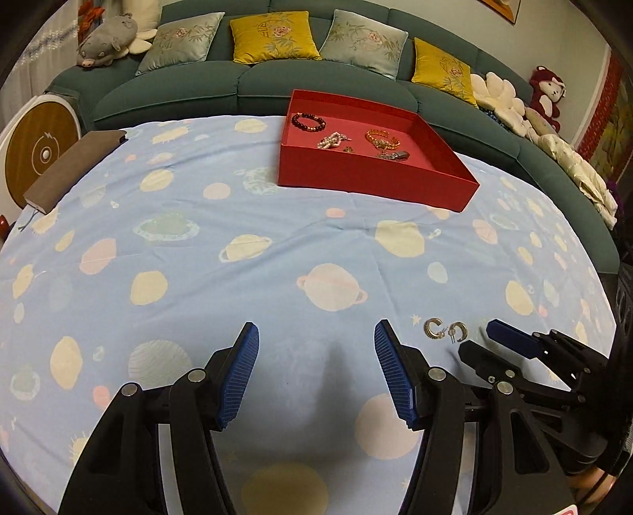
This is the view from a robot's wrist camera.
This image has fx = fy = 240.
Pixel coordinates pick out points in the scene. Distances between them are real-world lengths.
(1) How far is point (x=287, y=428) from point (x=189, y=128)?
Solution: 16.5in
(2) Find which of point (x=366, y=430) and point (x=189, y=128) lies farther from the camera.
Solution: Point (x=189, y=128)
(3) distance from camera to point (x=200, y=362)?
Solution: 5.4in
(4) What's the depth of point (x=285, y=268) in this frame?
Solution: 7.5in
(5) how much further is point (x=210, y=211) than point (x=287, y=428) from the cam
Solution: 3.6in
